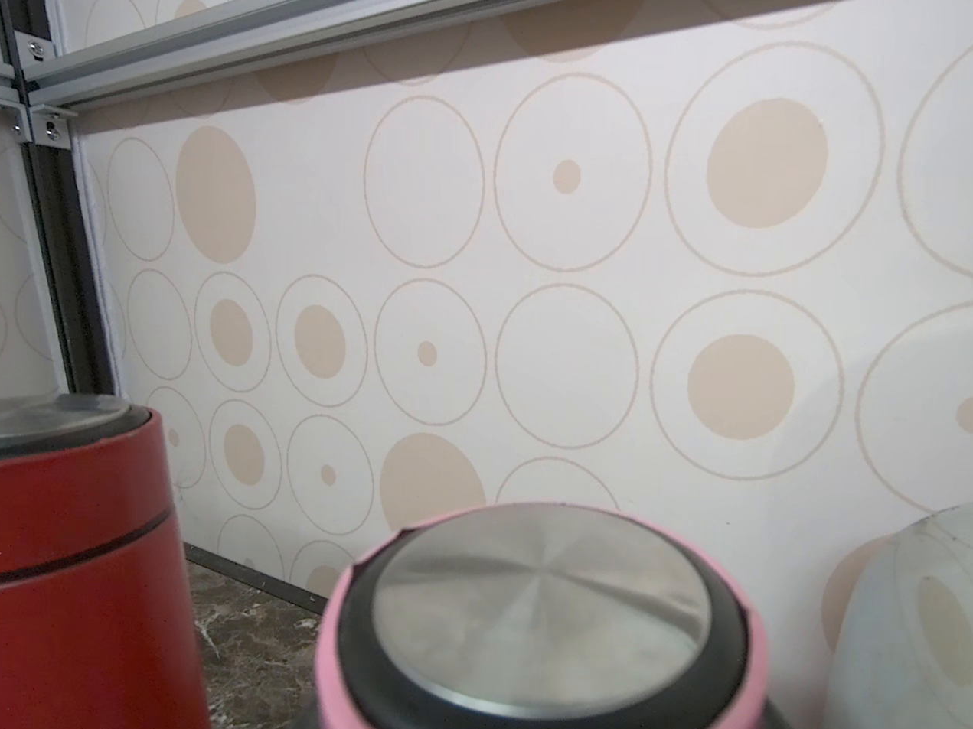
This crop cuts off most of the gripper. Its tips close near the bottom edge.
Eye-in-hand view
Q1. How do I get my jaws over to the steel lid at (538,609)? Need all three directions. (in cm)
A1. 0.1 cm left, 3.3 cm up and 0.9 cm back, relative to the hand.

